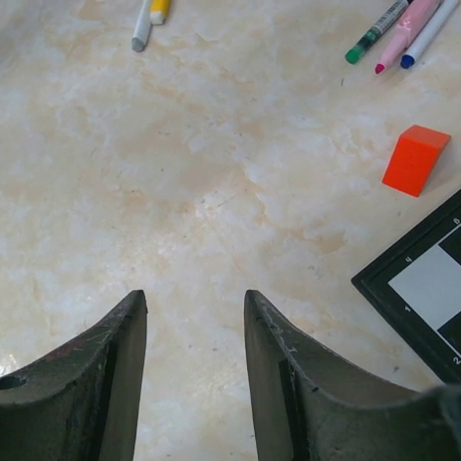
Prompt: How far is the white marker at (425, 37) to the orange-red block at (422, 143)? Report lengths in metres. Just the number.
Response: 0.094

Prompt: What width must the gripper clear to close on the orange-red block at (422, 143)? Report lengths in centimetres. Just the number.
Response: 2.5

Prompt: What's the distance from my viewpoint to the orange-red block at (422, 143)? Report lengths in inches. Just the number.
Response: 10.4

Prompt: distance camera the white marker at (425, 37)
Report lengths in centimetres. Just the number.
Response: 30.2

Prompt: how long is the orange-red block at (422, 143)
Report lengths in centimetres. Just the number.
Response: 4.4

